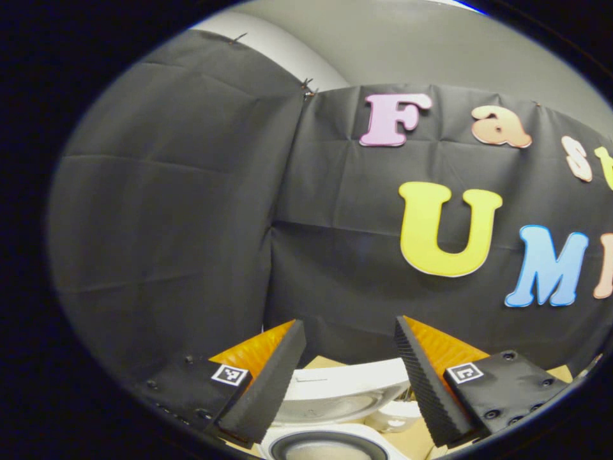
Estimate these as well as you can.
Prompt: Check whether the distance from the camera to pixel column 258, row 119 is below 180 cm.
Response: yes

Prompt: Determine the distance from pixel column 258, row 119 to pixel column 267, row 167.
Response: ~25.5 cm

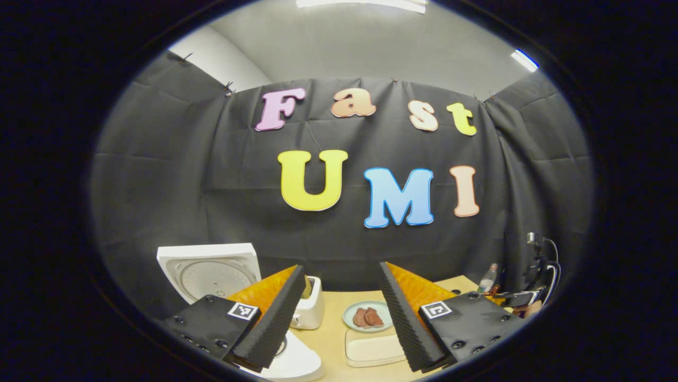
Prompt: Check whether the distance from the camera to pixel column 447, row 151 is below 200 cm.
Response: yes

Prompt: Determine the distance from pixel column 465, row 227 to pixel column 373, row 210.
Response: ~59.5 cm

